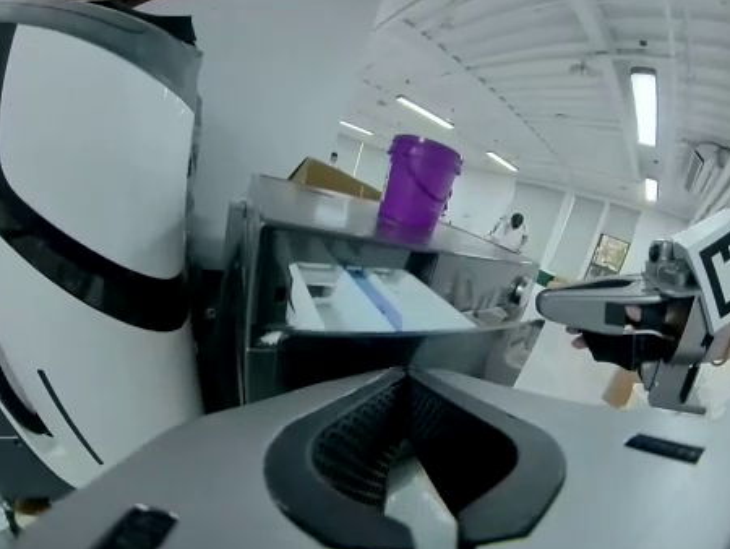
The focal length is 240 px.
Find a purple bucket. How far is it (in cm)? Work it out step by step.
Pixel: (425, 166)
Opposite edges: (390, 175), (449, 192)
Size in the image = sqrt((449 - 390)^2 + (192 - 175)^2) = 61 px
Actual size: about 13.1 cm
Depth = focal length * actual size / size in the image = 240 * 13.1 / 61 = 51.5 cm
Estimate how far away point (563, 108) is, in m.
2.521
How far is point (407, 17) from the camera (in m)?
1.948
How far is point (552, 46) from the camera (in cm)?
164.6
